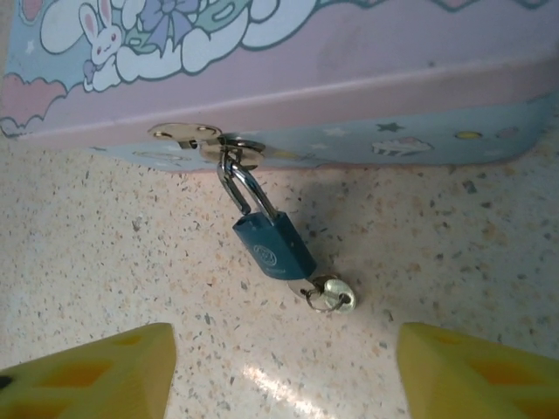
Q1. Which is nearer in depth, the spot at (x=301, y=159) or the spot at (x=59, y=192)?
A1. The spot at (x=301, y=159)

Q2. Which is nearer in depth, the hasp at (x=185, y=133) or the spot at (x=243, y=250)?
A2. The hasp at (x=185, y=133)

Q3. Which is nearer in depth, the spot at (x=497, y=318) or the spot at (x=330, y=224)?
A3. The spot at (x=497, y=318)

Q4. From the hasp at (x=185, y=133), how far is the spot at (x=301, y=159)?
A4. 47 mm

